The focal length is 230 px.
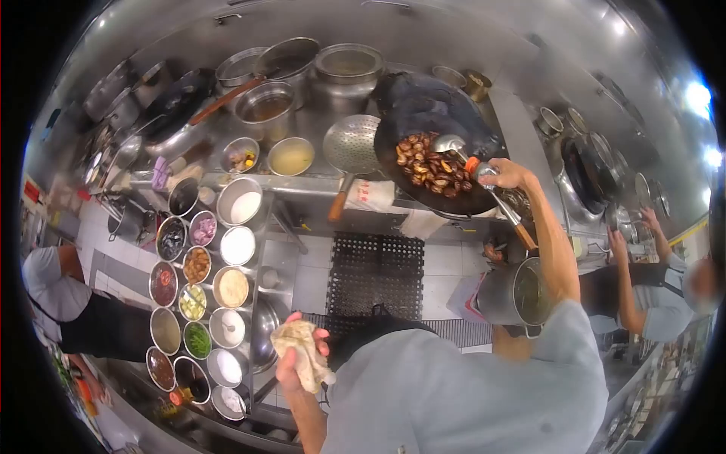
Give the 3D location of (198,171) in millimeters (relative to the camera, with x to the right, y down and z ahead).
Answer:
(-676, -197, 692)

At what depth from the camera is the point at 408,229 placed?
908mm

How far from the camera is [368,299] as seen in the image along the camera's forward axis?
1330 millimetres

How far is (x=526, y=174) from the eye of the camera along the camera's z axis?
0.389 m

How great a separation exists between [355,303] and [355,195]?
2.625ft

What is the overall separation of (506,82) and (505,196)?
176.7cm

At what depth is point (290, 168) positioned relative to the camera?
0.829 m

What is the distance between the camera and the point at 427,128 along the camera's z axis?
0.760m

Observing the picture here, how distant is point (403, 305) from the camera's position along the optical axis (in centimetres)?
134.9

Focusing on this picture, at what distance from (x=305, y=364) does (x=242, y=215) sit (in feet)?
1.721

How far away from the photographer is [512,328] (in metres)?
1.181

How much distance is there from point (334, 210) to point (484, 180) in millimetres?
408

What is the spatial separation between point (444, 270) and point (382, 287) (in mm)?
419

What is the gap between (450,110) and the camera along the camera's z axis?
0.765 m

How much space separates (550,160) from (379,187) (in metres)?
0.963

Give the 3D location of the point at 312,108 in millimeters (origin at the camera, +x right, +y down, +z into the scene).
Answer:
(-288, -537, 975)

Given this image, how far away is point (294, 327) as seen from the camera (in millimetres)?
321

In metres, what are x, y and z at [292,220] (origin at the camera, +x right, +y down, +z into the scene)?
(-0.367, -0.011, 1.006)

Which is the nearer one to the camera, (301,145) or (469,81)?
(301,145)
